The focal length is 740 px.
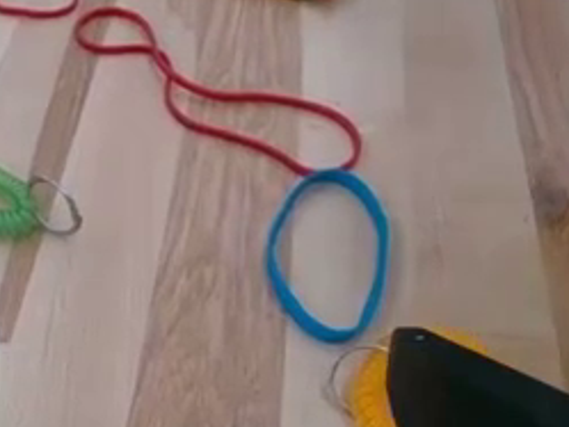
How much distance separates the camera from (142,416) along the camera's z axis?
0.23 metres

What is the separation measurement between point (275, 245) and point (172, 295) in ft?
0.14

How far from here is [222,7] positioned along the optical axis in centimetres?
35.7

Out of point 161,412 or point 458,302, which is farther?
point 458,302

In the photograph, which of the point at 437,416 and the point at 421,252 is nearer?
the point at 437,416

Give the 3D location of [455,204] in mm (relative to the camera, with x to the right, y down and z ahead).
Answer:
(62, -3, 298)

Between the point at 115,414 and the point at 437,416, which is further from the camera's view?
the point at 115,414

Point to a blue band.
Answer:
(327, 256)

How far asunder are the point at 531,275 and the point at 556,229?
2.5 cm

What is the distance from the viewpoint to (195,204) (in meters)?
0.28

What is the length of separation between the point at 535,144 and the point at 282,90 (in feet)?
0.34

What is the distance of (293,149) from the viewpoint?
12.02 inches

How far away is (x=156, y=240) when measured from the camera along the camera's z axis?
0.877 ft

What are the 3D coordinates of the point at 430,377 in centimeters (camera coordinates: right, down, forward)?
(1.8, 2.1, 9.8)

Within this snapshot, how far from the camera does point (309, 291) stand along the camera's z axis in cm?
26.3

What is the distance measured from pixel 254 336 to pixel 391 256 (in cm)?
6.1

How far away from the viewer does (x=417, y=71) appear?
0.34m

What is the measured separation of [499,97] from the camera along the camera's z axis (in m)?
0.34
